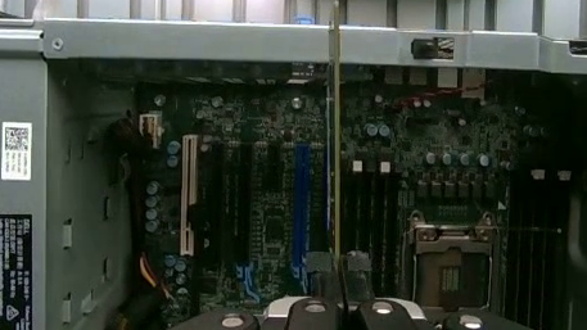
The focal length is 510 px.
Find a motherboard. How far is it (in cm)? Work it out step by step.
Position in the image: (236, 167)
Opposite edges: (143, 203), (509, 185)
Span in pixels = √((509 − 143)² + (203 − 185)²) = 366 px
Real span ≈ 27.5 cm
Depth = focal length × real span / span in pixels = 510 × 27.5 / 366 = 38.3 cm
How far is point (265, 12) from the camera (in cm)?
38.7
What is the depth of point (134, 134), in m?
0.307
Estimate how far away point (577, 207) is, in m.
0.387
